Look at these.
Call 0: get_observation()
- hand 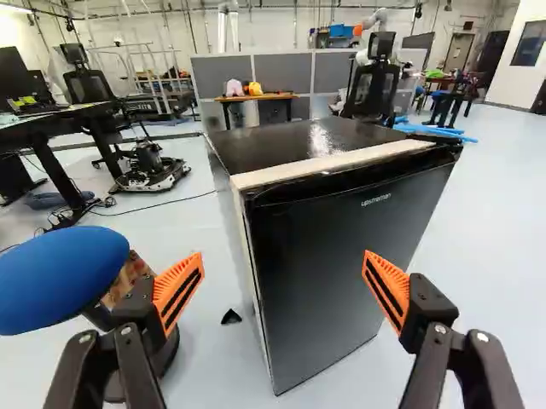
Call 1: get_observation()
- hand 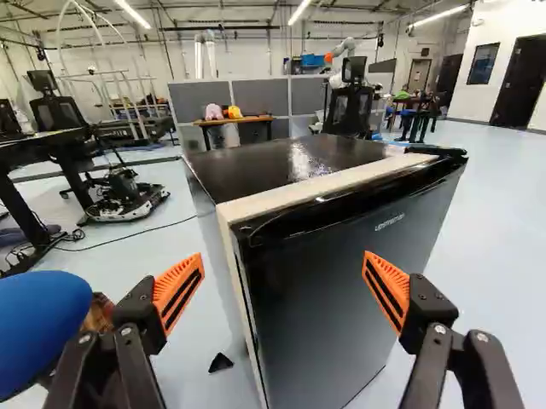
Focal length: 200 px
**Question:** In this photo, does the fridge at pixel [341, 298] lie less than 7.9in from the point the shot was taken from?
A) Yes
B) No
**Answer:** B

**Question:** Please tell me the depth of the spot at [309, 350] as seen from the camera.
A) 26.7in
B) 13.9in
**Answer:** B

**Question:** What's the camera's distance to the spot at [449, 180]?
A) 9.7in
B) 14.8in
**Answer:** B

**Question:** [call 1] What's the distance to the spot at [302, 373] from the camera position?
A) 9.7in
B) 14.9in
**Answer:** B

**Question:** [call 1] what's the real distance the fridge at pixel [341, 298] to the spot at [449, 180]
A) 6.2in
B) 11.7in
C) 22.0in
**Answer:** B

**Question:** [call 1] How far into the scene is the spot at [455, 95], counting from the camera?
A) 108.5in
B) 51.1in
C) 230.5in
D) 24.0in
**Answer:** C

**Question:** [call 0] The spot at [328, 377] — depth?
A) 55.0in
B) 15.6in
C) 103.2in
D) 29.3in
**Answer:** D

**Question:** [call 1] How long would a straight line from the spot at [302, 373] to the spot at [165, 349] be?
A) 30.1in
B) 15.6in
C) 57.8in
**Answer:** A

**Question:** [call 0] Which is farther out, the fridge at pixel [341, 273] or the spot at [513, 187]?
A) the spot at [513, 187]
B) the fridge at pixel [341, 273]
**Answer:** A

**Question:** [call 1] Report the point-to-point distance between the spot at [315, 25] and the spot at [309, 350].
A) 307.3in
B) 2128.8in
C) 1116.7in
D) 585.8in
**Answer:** A

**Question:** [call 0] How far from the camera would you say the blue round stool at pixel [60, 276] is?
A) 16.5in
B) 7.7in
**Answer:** A

